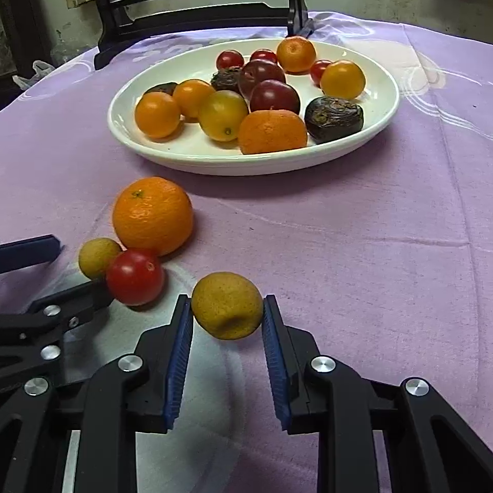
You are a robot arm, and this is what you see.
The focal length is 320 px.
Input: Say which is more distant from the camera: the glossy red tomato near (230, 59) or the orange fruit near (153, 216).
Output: The glossy red tomato
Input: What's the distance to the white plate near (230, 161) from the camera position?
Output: Approx. 17.2 centimeters
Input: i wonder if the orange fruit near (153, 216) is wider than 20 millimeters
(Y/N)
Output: Y
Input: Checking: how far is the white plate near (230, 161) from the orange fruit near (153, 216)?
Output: Approx. 5.2 centimeters
